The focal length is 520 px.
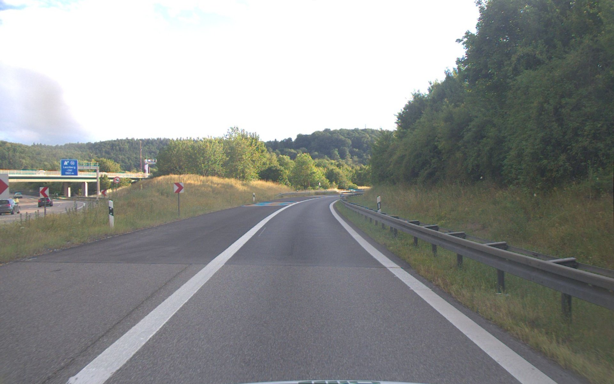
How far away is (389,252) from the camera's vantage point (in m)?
12.9

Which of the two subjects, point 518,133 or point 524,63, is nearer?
point 518,133

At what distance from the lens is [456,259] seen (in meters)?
10.9

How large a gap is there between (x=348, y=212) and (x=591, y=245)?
811 inches

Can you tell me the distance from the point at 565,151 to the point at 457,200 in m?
6.40

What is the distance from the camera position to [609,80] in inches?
645

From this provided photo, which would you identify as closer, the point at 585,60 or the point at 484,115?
the point at 585,60

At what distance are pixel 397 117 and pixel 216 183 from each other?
21511 millimetres

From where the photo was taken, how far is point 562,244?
1222 centimetres

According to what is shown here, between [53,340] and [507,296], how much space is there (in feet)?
18.5

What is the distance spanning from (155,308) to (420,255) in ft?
22.3

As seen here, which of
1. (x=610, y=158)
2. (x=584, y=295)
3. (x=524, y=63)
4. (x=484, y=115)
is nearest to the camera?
(x=584, y=295)

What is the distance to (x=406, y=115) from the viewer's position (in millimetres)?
54752

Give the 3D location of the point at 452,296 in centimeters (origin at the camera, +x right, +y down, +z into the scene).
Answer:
(205, 150, 756)

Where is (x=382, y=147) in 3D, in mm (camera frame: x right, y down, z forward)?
(8199, -4576, 59689)

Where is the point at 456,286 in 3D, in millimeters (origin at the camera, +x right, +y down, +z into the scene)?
(2208, 1421, 7909)

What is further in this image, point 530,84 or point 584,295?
point 530,84

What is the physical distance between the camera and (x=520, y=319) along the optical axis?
19.7ft

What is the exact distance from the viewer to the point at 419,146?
33.4 meters

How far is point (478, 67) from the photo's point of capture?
23.7m

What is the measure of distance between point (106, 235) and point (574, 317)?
13.7 m

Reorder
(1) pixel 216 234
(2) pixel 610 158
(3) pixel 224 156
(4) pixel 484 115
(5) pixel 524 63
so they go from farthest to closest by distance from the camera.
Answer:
(3) pixel 224 156, (4) pixel 484 115, (5) pixel 524 63, (1) pixel 216 234, (2) pixel 610 158

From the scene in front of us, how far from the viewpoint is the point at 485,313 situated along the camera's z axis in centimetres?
644
